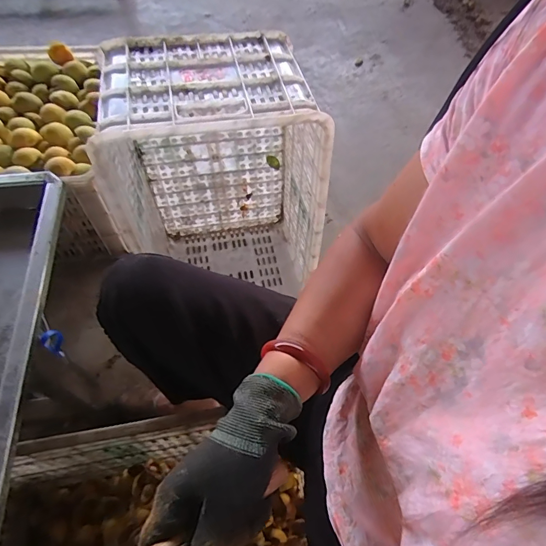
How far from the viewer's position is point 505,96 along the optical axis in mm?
220

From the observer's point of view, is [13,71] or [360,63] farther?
[360,63]

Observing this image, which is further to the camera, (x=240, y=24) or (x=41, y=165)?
(x=240, y=24)

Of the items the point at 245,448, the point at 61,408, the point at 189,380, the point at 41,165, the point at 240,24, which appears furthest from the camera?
the point at 240,24

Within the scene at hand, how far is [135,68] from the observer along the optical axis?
2.251 feet

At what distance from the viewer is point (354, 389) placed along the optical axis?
38.8 centimetres

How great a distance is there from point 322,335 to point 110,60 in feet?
2.028

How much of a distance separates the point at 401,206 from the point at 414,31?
1679 mm

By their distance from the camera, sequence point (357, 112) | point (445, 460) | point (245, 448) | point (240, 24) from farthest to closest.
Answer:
point (240, 24), point (357, 112), point (245, 448), point (445, 460)

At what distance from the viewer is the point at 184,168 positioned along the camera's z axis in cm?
94.6

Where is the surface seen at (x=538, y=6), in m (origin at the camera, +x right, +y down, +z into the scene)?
(0.145, -0.145, 0.216)

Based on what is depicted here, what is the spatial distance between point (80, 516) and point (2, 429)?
0.408 meters

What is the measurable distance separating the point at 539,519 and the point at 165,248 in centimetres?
98.0

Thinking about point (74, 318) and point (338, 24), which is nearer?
point (74, 318)

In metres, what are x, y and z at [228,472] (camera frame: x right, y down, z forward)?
(-0.030, 0.137, 0.271)

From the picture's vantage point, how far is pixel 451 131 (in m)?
0.272

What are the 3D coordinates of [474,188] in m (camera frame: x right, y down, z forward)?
(0.128, -0.054, 0.249)

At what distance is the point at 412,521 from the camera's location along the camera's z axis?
26.5 centimetres

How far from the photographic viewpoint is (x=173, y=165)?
3.068 feet

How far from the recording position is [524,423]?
0.660 ft

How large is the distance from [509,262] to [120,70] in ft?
2.216

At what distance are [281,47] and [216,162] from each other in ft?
0.966

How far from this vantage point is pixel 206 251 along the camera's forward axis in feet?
3.559
